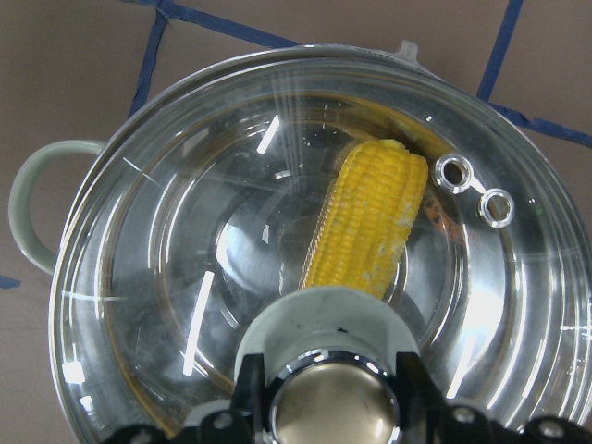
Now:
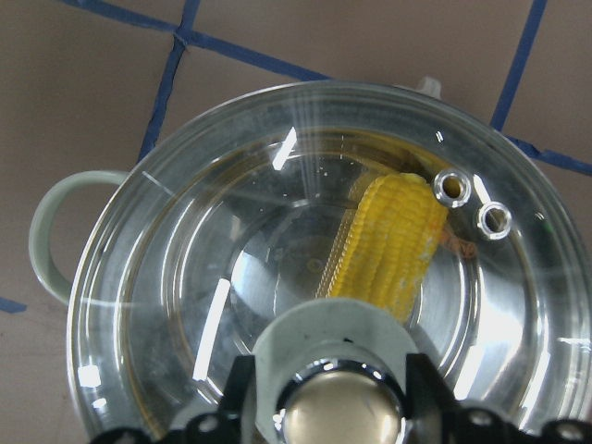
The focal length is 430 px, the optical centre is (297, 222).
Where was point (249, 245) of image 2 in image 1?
[233, 217]
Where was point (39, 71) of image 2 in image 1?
[24, 48]
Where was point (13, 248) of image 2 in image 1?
[5, 225]
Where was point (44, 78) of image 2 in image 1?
[30, 55]
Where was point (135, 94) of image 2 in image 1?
[119, 69]
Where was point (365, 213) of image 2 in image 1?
[344, 180]
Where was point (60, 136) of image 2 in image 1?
[47, 113]
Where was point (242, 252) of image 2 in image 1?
[227, 225]
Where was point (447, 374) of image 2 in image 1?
[431, 342]
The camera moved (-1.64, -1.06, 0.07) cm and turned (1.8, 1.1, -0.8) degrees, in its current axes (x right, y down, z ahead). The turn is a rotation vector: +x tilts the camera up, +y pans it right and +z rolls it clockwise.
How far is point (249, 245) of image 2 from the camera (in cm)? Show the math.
Match in image 1: (233, 217)
Lens distortion: small
Corrected for the turn = (233, 217) rotated by (-1.8, -1.1, 0.8) degrees = (225, 230)
Shift in x = 225 - 249 = -24 px
Pixels from centre = 225 - 297 = -72 px
Depth = (focal length * move right - pixels from centre * move ahead) / shift = (430 * (-1.64) - (-72) * 0.07) / (-24) = (-705.2 - (-5.04)) / (-24) = -700.16 / (-24) = 29.2 cm
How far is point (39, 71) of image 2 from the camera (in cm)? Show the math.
Match in image 1: (24, 48)
Lens distortion: small
Corrected for the turn = (24, 48) rotated by (-1.8, -1.1, 0.8) degrees = (18, 58)
Shift in x = 18 - 39 = -21 px
Pixels from centre = 18 - 297 = -279 px
Depth = (focal length * move right - pixels from centre * move ahead) / shift = (430 * (-1.64) - (-279) * 0.07) / (-21) = (-705.2 - (-19.53)) / (-21) = -685.67 / (-21) = 32.7 cm
